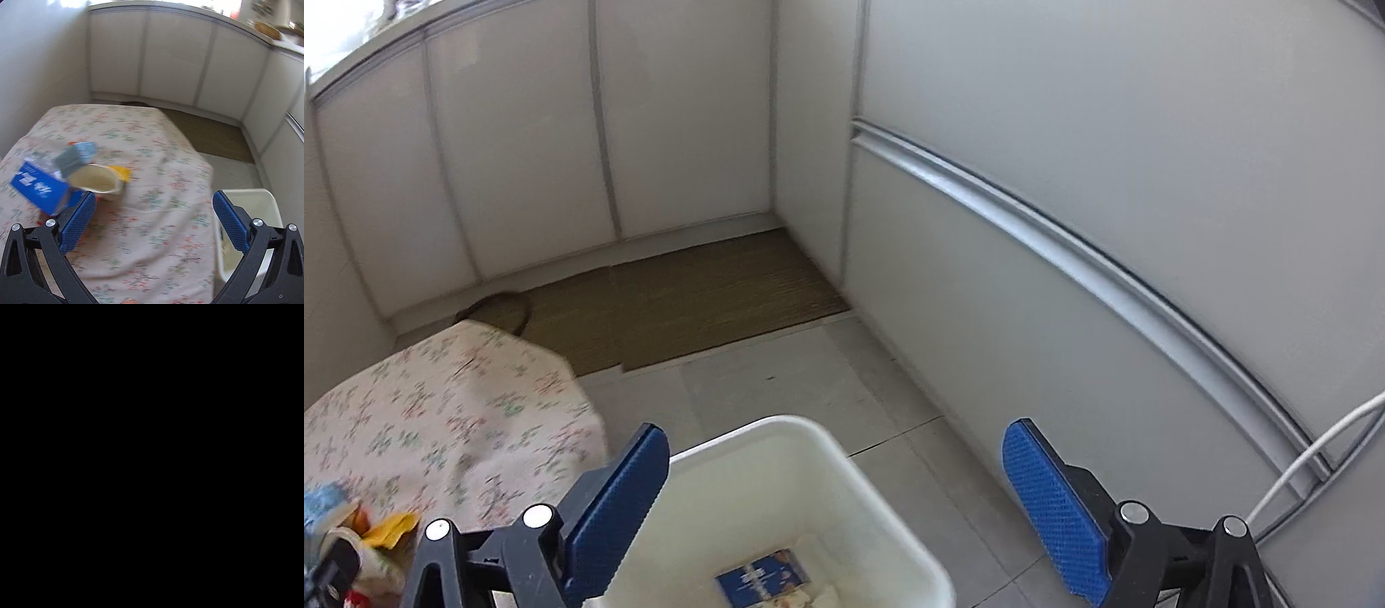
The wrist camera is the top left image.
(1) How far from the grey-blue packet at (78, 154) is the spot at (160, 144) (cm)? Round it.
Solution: ~24 centimetres
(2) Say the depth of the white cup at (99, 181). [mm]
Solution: ~211 millimetres
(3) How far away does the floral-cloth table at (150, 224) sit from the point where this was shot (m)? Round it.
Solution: ~0.24 metres
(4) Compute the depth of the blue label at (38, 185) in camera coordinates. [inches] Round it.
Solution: ~6 inches
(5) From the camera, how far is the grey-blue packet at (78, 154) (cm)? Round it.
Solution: ~18 centimetres
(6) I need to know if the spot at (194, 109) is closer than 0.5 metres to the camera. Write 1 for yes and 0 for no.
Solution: 0
